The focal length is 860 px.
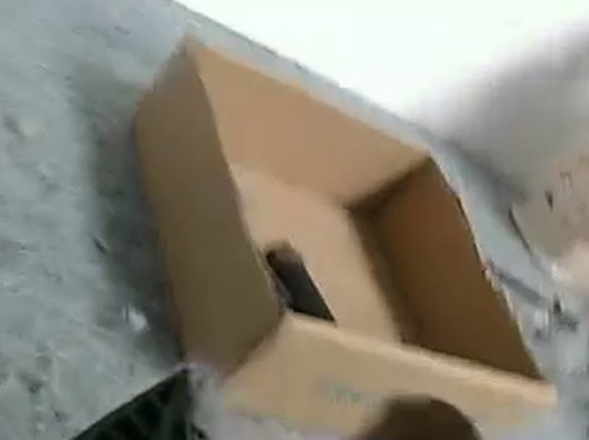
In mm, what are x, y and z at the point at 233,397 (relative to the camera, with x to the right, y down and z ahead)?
(-20, 59, 284)

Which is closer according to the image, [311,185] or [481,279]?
[481,279]

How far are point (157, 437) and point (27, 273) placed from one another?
0.175m

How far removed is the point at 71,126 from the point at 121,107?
1.53 inches

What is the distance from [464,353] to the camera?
1.291ft

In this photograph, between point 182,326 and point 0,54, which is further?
point 0,54

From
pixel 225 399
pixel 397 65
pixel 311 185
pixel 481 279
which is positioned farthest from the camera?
pixel 397 65

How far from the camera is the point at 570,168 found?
1.974 ft

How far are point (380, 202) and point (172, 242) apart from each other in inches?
6.44

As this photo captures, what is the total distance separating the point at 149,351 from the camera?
287 millimetres

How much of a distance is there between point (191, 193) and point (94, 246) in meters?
0.042

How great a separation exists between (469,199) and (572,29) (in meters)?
0.135

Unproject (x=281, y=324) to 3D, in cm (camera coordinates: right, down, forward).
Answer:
(-0.4, 3.2, 26.1)

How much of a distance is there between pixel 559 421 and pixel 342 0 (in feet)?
0.891

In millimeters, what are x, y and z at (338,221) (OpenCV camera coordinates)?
(22, 1, 436)

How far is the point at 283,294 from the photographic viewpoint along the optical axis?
337 millimetres

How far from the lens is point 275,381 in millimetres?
283

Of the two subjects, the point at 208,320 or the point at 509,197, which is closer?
the point at 208,320

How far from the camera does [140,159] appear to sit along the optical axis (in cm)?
36.2

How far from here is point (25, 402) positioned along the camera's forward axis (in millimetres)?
240

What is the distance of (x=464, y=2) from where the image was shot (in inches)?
21.88

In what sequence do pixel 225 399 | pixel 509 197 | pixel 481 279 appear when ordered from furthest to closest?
pixel 509 197 → pixel 481 279 → pixel 225 399

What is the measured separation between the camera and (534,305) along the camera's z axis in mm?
527
